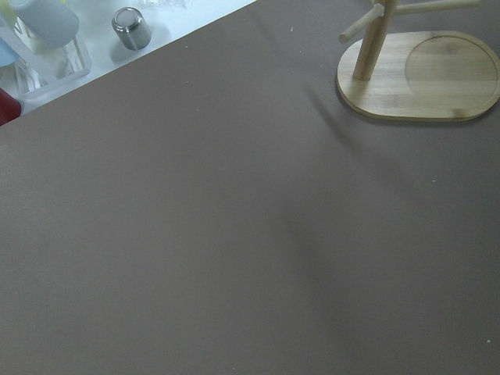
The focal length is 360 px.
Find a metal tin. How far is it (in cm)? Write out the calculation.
Position in the image: (130, 26)
Endpoints: (117, 35), (145, 21)
Span in pixels = sqrt((145 - 117)^2 + (35 - 21)^2) = 31 px
Real span: about 5.6 cm
Depth = focal length * real span / span in pixels = 360 * 5.6 / 31 = 65.0 cm
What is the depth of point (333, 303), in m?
0.42
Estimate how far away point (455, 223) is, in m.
0.44
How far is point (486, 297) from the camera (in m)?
0.41
